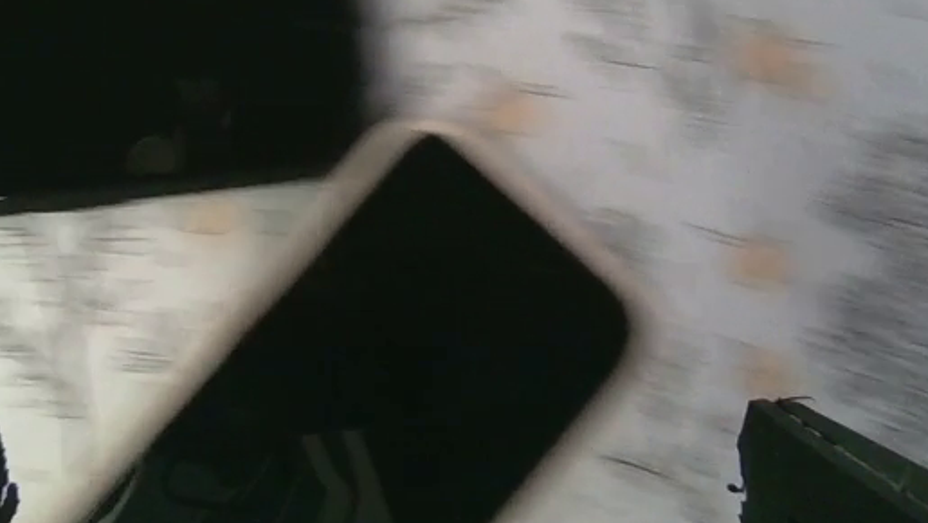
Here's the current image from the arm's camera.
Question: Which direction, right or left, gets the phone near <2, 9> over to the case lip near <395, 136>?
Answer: right

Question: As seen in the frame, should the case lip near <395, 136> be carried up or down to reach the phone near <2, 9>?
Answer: up

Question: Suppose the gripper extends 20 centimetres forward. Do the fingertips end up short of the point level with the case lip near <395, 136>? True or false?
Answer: false

